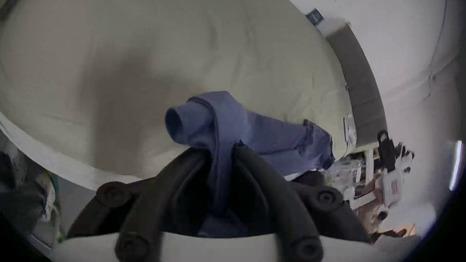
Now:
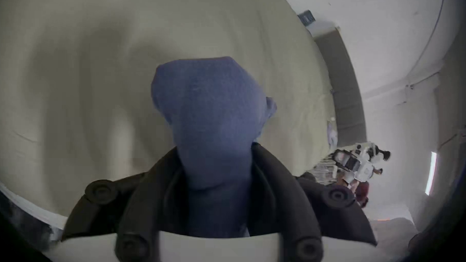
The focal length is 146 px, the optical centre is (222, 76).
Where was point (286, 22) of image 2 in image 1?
[276, 14]
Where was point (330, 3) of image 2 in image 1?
out of view
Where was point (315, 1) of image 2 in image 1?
out of view
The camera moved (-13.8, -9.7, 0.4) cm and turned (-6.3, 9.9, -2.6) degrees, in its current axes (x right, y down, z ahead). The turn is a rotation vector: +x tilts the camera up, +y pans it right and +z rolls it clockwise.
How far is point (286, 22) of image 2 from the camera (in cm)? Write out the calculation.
Same point in image 1: (276, 14)
Lens distortion: too large to triangulate
Depth by eye: about 62.4 cm
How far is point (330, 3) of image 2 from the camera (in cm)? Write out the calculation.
Same point in image 1: out of view, so can't triangulate
Depth by eye: about 97.7 cm
